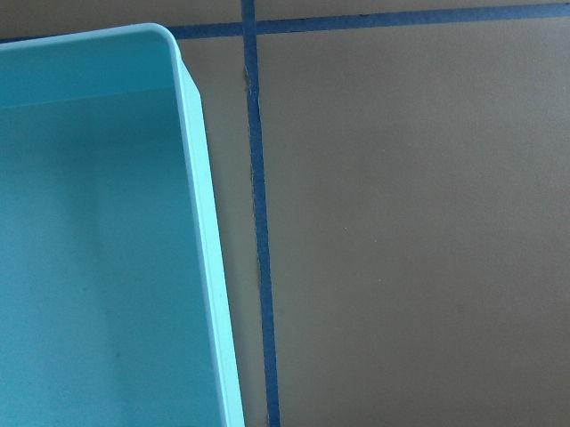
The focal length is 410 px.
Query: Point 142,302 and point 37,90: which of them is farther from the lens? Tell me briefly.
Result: Point 142,302.
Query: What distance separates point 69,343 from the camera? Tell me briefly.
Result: Approximately 34.2 cm.
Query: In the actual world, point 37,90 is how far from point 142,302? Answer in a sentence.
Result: I'd say 17.8 cm.
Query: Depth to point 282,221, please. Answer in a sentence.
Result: Point 282,221 sits about 33.4 cm away.
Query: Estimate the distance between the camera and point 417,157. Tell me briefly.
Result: 32.9 cm, roughly.
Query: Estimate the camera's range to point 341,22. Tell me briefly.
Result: 32.0 cm.
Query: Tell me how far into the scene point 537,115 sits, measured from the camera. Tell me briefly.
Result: 32.6 cm from the camera.
